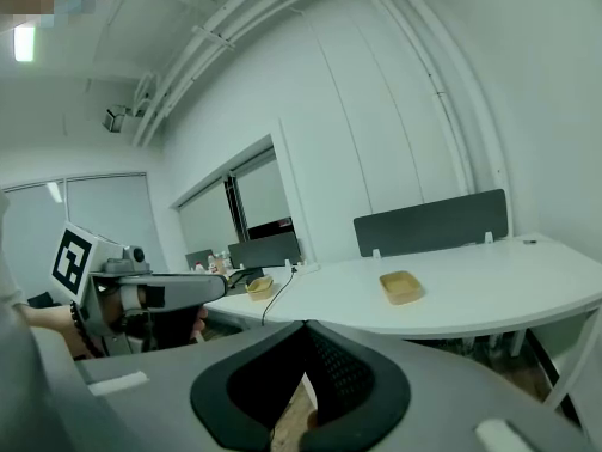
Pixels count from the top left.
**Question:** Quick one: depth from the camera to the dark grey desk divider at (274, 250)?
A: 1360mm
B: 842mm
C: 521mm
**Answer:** A: 1360mm

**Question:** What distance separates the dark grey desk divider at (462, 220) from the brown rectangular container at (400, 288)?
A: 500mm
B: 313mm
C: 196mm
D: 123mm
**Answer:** A: 500mm

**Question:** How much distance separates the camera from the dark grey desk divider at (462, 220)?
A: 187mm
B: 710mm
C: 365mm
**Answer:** B: 710mm

